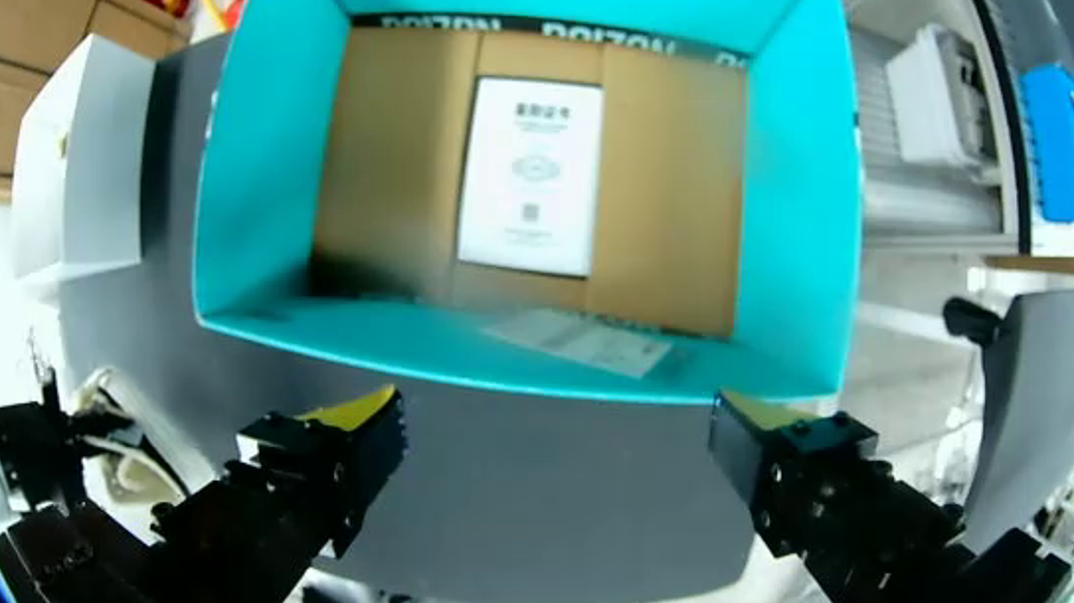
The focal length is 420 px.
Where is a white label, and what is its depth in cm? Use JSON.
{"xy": [531, 172], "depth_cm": 34.3}
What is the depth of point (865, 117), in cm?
40.1
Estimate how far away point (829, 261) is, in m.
0.22
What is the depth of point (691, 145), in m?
0.34
